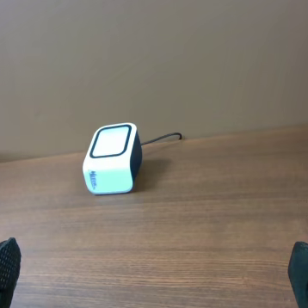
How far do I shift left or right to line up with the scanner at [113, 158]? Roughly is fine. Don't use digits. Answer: seven centimetres to the left
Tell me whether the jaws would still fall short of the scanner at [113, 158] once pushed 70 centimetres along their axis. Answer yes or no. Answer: no
